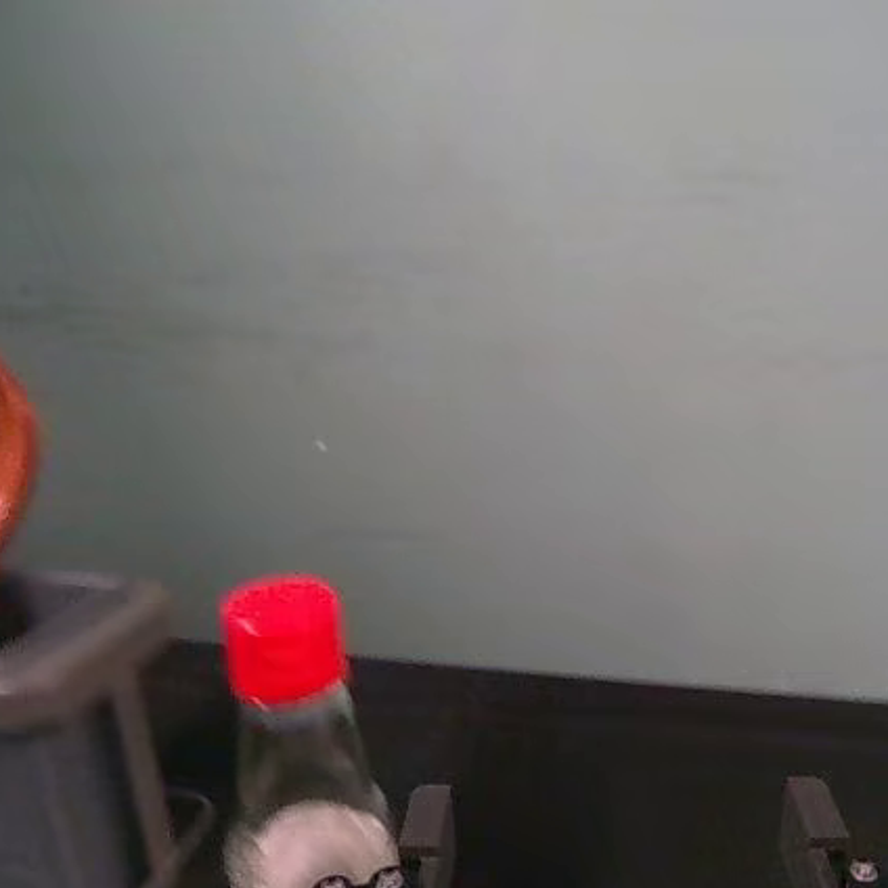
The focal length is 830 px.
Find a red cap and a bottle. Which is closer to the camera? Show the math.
Red cap: at (281, 618), depth ≈ 21.3 cm
Bottle: at (315, 817), depth ≈ 23.6 cm
Comparison: 21.3 < 23.6
Closer to the camera: red cap
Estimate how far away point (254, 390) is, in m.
0.780
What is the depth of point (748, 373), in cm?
71.0
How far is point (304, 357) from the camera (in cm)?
76.1
